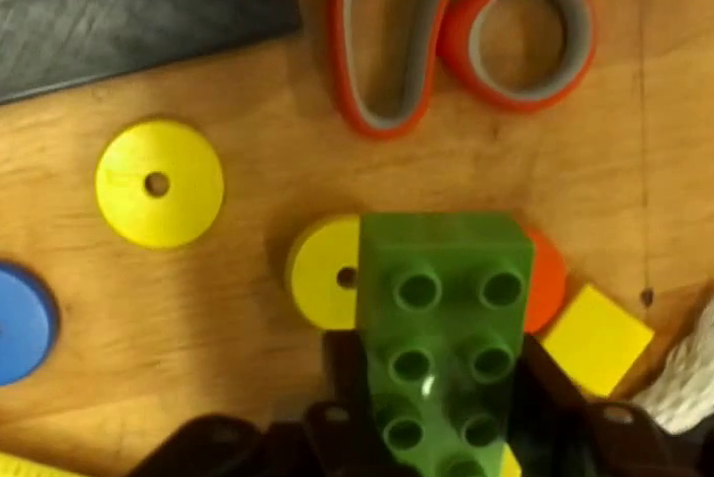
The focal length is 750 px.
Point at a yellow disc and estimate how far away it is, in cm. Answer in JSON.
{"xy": [157, 171], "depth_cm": 21.7}
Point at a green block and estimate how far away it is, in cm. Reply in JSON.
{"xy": [441, 261], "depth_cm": 14.4}
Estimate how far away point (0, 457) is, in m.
0.221
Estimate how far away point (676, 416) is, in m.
0.260
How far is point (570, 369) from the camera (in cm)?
25.5
